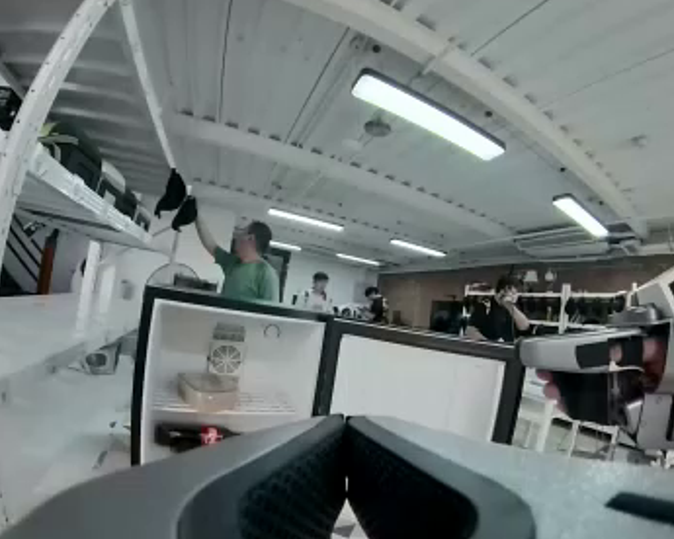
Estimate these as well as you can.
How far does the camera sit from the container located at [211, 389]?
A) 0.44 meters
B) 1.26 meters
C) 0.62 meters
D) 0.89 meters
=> C) 0.62 meters
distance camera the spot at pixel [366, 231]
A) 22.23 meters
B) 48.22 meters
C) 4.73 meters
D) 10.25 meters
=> C) 4.73 meters
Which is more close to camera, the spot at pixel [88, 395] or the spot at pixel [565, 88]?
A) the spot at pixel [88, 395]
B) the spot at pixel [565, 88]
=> A) the spot at pixel [88, 395]
